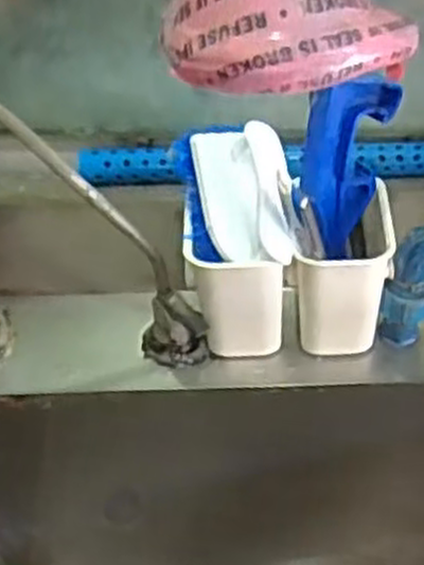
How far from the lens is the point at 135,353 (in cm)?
66.7

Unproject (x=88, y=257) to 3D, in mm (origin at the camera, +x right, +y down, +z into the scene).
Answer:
(-101, -19, 713)

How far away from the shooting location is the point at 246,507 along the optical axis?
0.945 metres

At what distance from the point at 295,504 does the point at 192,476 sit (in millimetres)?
123

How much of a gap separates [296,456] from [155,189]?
1.301ft

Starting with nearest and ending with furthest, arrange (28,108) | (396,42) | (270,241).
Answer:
(396,42) → (270,241) → (28,108)

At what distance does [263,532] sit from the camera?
939 millimetres

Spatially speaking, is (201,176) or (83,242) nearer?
(201,176)

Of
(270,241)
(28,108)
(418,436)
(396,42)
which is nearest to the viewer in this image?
(396,42)

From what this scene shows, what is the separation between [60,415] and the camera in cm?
106.8

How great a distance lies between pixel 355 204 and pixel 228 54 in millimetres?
392

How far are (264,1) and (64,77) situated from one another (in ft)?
1.553

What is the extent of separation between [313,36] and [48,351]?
50.4 centimetres

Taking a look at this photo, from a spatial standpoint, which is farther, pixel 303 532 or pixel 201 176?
pixel 303 532

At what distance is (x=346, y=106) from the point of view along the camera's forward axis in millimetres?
547

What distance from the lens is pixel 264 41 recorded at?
209 mm

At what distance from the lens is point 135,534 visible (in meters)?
1.010

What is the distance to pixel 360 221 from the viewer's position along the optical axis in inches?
24.18

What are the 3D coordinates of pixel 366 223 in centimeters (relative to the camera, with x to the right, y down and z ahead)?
(11.5, -4.4, 61.6)

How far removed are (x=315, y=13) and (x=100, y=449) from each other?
0.917 metres

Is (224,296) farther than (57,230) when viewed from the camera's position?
No

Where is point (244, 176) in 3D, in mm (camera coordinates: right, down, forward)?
(23, -71, 574)

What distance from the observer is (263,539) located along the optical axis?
36.95 inches
